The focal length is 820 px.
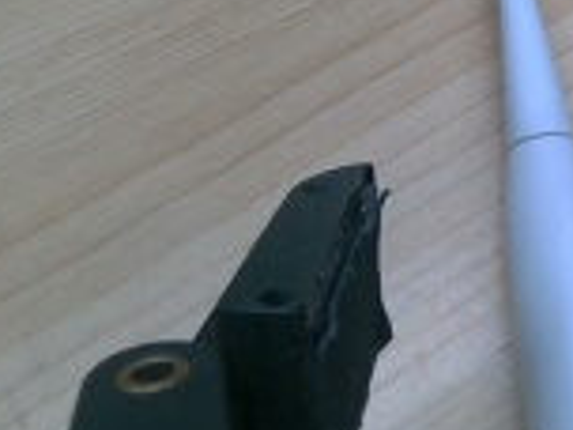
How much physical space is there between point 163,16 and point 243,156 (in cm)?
4.6

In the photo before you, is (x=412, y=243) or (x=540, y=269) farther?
(x=412, y=243)

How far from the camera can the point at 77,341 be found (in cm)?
19.6

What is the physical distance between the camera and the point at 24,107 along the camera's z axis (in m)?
0.219

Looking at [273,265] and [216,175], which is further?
[216,175]

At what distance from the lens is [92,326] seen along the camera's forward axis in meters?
0.196

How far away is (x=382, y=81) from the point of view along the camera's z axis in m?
0.202

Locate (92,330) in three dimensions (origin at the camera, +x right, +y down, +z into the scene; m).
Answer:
(-0.041, 0.025, 0.196)

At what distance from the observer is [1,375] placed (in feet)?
0.646

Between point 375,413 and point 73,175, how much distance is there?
0.092m

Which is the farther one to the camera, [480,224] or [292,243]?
[480,224]

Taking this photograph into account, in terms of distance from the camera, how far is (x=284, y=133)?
0.202m

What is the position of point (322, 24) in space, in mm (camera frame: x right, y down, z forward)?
(9, -49, 211)

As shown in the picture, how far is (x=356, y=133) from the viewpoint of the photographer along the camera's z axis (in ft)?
0.652

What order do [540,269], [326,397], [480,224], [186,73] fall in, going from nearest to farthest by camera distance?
[326,397]
[540,269]
[480,224]
[186,73]

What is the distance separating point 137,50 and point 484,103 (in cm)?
8.9

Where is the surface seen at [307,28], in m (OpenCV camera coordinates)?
(0.006, -0.048, 0.211)

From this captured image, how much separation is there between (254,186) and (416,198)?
3.8 centimetres

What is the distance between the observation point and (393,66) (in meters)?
0.203

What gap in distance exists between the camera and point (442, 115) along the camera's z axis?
19.6cm

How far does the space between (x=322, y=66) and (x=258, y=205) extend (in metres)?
0.039

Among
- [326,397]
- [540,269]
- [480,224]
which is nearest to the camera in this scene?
[326,397]

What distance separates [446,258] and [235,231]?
0.049 metres
